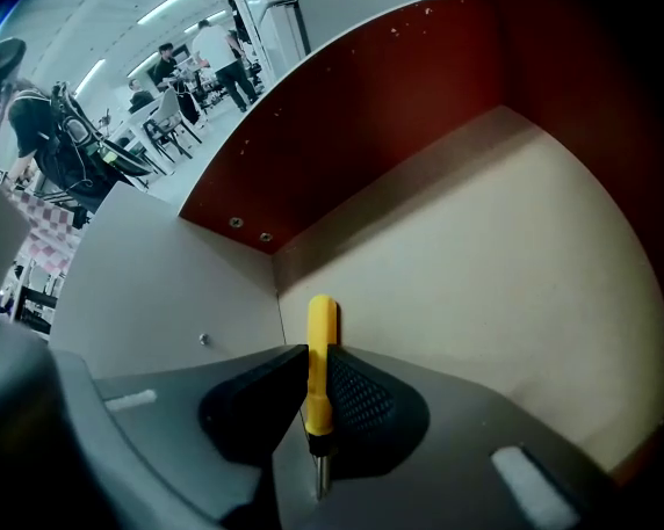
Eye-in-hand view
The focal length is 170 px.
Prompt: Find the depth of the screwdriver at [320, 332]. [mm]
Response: 117 millimeters

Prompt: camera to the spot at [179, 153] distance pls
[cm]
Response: 167.9 centimeters

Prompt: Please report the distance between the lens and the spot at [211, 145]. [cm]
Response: 149.5 centimeters

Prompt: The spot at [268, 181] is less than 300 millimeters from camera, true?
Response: Yes

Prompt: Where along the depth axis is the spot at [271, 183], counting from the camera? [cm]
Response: 12.9 centimeters

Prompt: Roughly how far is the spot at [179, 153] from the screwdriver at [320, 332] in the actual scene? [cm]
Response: 312.0 centimeters

